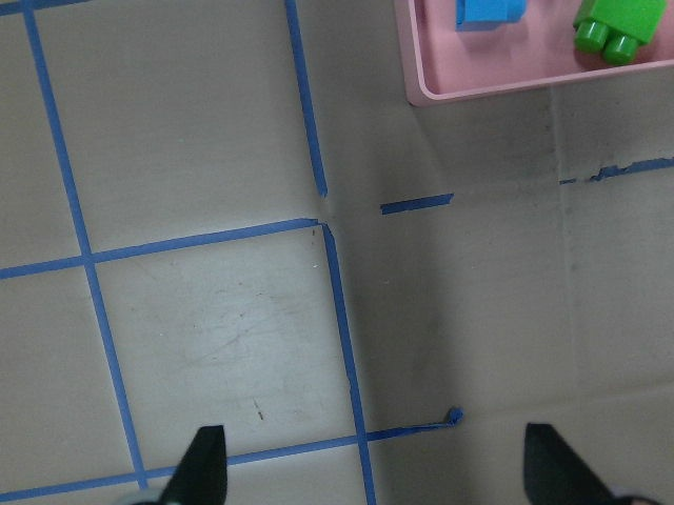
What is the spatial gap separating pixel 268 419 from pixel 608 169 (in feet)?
1.426

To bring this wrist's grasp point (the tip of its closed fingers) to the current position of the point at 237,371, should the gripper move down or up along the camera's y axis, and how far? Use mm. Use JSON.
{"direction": "down", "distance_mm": 65}

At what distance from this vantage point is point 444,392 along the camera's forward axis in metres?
0.522

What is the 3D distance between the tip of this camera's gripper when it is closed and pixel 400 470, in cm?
41.9

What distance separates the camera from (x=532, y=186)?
1.611ft

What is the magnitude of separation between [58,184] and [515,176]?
450 millimetres

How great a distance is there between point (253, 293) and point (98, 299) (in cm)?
15.6

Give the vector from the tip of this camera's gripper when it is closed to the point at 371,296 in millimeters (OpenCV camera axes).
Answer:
(20, -15, 343)

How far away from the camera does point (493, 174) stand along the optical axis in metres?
0.487

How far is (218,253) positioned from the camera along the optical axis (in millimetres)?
491

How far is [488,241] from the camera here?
498mm

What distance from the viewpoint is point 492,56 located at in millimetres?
466

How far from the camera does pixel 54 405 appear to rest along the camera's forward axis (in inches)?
20.06

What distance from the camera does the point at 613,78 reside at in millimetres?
477

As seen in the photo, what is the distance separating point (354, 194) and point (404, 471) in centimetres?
30.8

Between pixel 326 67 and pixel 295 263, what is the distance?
0.632ft

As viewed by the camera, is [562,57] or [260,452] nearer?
[562,57]

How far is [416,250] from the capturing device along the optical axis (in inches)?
19.58

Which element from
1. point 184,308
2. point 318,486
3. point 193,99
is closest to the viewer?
point 193,99

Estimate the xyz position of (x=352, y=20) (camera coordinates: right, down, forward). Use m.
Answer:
(0.012, -0.221, 0.460)

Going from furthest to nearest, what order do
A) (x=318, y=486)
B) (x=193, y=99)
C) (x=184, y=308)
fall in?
(x=318, y=486) > (x=184, y=308) > (x=193, y=99)

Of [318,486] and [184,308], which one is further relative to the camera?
[318,486]

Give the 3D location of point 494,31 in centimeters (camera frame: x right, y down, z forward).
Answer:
(14.6, -21.2, 46.2)

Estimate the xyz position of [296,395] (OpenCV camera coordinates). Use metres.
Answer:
(-0.046, 0.149, 0.517)

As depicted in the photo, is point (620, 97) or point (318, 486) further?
point (318, 486)

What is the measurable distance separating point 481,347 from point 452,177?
0.182 metres

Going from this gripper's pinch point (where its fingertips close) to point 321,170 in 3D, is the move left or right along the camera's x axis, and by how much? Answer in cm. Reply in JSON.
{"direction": "left", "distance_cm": 3.0}
